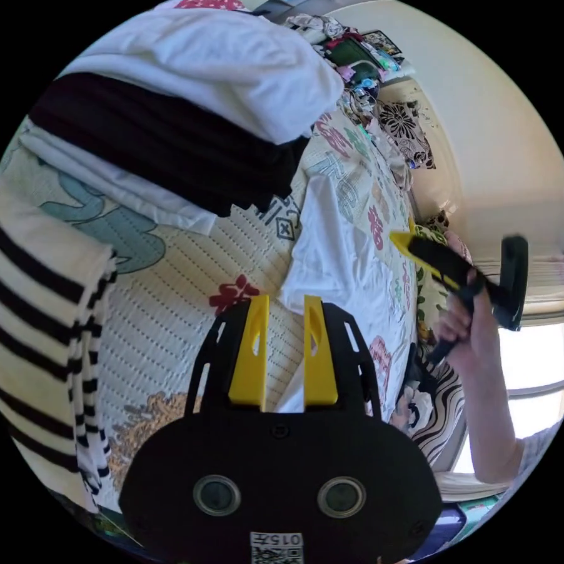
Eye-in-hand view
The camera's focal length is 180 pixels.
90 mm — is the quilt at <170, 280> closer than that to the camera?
No.

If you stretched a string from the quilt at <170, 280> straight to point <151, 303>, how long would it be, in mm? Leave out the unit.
25

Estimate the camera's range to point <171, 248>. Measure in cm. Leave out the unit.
13.1

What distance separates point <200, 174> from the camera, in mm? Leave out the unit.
89

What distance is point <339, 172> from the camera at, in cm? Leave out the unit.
32.4

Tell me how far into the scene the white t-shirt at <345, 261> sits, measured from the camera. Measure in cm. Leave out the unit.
26.8

